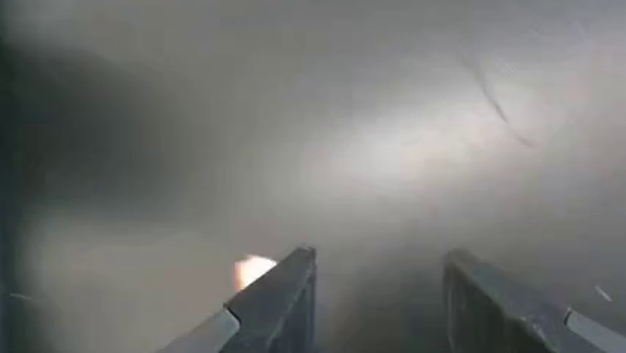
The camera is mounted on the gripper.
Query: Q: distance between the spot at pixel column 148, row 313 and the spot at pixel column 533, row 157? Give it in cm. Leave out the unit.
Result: 14.3
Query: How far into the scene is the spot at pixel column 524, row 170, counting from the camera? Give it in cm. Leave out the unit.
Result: 14.7
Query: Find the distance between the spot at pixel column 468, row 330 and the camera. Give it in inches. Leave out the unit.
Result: 3.3
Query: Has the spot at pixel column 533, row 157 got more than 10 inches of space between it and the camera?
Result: No
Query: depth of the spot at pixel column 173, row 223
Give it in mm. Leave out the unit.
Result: 178
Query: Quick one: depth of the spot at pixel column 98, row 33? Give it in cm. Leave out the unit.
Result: 20.4
